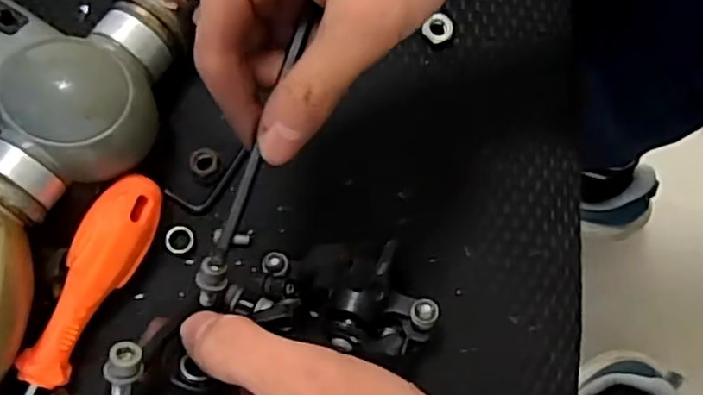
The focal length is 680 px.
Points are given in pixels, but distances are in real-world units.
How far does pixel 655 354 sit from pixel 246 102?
29.36 inches

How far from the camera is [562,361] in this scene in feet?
1.102

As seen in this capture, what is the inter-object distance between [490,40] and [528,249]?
120 millimetres

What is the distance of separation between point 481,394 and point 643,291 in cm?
59.0

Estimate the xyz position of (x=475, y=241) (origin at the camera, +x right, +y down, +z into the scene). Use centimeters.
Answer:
(6.3, 2.3, 34.6)

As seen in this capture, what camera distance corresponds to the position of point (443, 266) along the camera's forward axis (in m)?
0.342

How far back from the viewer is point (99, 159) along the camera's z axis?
31.8 centimetres

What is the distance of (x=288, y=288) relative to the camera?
30.5cm

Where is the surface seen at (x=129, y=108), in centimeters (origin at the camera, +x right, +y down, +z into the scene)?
(-10.4, -4.2, 31.9)

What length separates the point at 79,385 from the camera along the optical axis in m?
0.326

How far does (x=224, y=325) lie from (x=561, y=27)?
27.6 centimetres

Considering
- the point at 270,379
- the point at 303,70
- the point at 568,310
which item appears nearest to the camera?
the point at 270,379

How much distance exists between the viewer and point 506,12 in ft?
1.250

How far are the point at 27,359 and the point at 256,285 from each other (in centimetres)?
10.9

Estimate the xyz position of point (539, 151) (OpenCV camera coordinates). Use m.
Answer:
(0.101, -0.025, 0.363)

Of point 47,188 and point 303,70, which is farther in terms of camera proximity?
point 47,188

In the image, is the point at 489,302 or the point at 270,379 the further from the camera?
the point at 489,302

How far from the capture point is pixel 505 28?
37.9cm

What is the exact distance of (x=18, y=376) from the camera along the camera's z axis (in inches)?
12.18

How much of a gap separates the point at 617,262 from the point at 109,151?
692 millimetres

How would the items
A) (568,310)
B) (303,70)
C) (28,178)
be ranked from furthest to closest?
1. (568,310)
2. (28,178)
3. (303,70)

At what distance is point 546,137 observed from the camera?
1.211 ft

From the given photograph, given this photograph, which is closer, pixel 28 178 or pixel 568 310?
pixel 28 178
